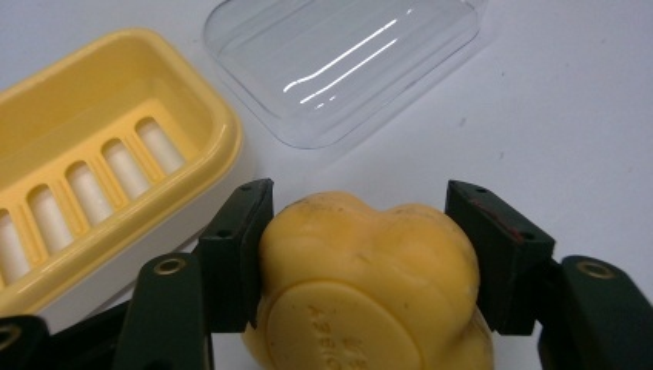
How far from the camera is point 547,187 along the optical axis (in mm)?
132

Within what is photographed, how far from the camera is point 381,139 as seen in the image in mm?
150

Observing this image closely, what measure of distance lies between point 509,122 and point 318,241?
0.12m

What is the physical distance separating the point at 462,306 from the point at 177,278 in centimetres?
5.5

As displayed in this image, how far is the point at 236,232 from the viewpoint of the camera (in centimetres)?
6.9

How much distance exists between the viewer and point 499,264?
0.07 metres

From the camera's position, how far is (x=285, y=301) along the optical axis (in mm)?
72

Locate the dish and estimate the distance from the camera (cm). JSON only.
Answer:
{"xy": [85, 178], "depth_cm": 14.9}

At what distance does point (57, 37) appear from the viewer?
0.20m

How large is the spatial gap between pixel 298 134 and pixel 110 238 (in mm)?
85

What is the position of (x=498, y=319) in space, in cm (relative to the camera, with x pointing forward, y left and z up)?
(7.1, -3.7, -2.9)

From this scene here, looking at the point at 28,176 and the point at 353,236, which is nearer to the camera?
the point at 353,236

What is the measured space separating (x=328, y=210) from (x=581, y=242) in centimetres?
10.4

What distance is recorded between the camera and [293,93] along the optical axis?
0.17 m

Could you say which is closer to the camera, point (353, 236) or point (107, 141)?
point (353, 236)

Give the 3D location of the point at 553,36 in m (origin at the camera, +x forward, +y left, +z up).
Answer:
(0.168, -0.115, 0.075)

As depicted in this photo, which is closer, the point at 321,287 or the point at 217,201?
the point at 321,287

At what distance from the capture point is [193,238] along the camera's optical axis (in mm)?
118
